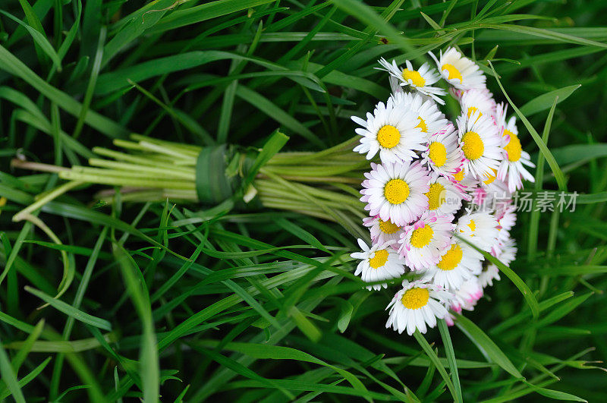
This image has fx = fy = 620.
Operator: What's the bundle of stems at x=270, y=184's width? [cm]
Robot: The bundle of stems at x=270, y=184: about 1.9 centimeters.
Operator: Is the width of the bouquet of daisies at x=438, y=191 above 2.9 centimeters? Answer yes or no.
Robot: Yes
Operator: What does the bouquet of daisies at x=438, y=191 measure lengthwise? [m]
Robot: Best guess, 0.076 meters.
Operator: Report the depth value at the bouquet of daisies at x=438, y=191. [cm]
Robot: Close to 16.1 centimeters.
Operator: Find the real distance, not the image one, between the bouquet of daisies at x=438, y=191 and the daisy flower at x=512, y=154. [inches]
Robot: It comes to 1.2 inches.
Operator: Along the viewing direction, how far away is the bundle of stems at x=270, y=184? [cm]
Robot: Looks like 18.3 centimeters.
